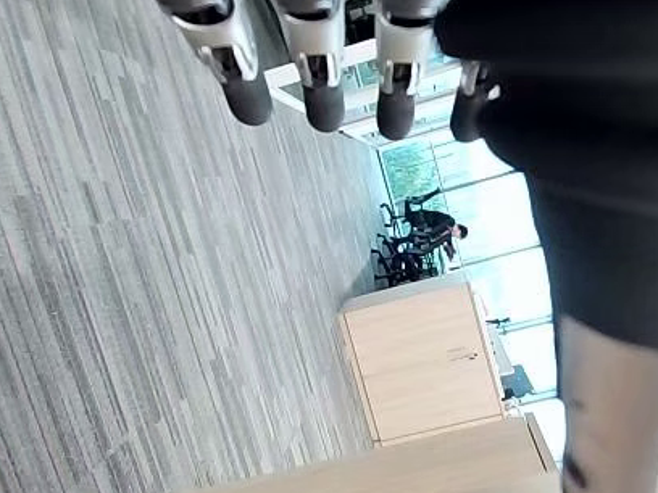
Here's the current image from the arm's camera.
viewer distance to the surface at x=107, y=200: 122.5 centimetres
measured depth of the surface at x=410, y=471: 78.3 centimetres
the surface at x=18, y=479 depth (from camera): 85.4 centimetres
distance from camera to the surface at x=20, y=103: 105.8 centimetres
